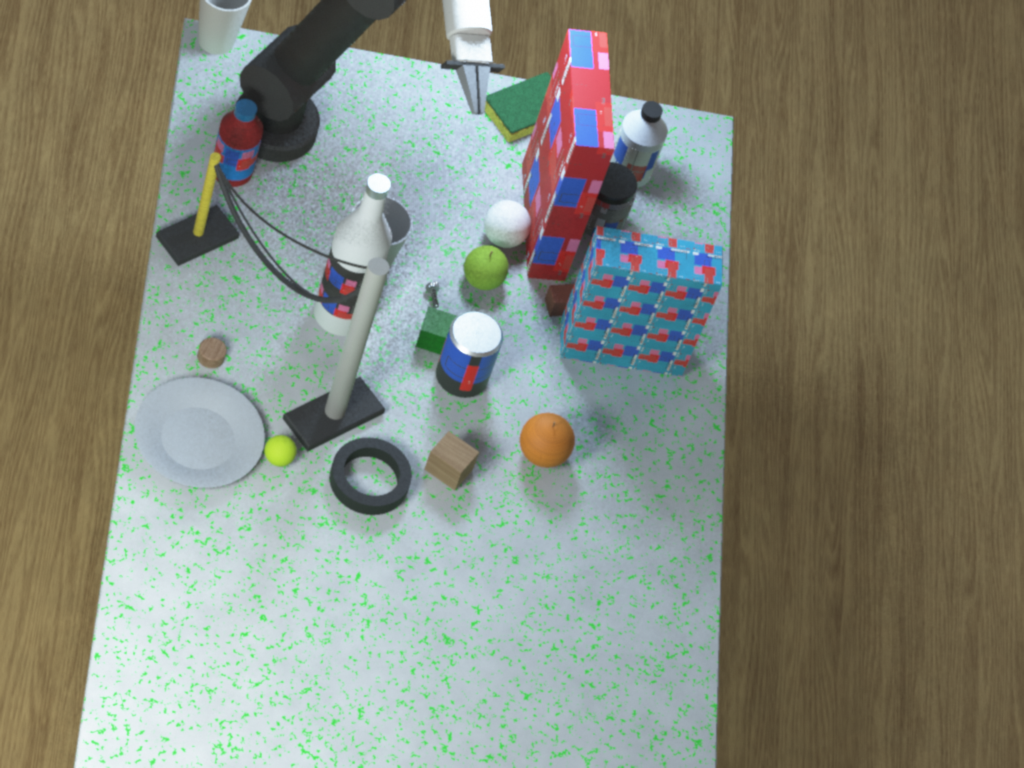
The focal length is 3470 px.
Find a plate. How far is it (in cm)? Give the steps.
Pixel: (199, 432)
Opposite edges: (138, 412), (260, 453)
Span in pixels = sqrt((260 - 138)**2 + (453 - 412)**2) = 129 px
Actual span ~ 17.2 cm
Depth = focal length * actual span / span in pixels = 3470 * 17.2 / 129 = 462.7 cm
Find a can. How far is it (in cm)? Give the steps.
Pixel: (469, 354)
Opposite edges: (454, 395), (483, 314)
Span in pixels = sqrt((483 - 454)**2 + (395 - 314)**2) = 86 px
Actual span ~ 12.3 cm
Depth = focal length * actual span / span in pixels = 3470 * 12.3 / 86 = 496.3 cm
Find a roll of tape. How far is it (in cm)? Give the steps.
Pixel: (365, 500)
Opposite edges: (332, 463), (408, 489)
Span in pixels = sqrt((408 - 332)**2 + (489 - 463)**2) = 80 px
Actual span ~ 10.8 cm
Depth = focal length * actual span / span in pixels = 3470 * 10.8 / 80 = 468.4 cm
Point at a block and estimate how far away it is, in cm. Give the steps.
Pixel: (434, 330)
Opposite edges: (429, 350), (442, 311)
Span in pixels = sqrt((442 - 429)**2 + (350 - 311)**2) = 41 px
Actual span ~ 5.7 cm
Depth = focal length * actual span / span in pixels = 3470 * 5.7 / 41 = 482.4 cm
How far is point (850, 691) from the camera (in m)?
5.409
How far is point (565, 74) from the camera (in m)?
4.748
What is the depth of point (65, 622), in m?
5.188
